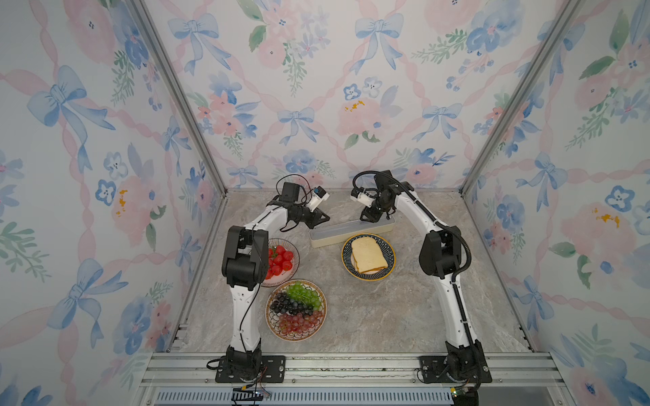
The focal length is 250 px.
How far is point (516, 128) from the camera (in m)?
0.94
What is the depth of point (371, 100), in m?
0.94
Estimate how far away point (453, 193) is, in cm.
122.9
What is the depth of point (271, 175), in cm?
120.6
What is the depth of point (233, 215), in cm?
114.1
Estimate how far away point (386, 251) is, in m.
1.00
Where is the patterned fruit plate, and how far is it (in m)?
(272, 320), 0.832 m
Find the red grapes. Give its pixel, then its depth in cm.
(298, 323), 80.6 cm
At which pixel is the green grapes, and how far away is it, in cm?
(298, 292), 88.0 cm
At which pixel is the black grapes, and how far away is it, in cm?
(282, 303), 84.9 cm
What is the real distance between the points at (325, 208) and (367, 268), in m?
0.36
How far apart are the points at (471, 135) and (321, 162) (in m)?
0.64
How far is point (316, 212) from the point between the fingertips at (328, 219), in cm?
11.2
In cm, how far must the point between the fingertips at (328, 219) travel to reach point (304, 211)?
13.0
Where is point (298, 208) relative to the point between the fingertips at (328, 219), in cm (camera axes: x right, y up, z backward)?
-10.7, 3.9, 10.4
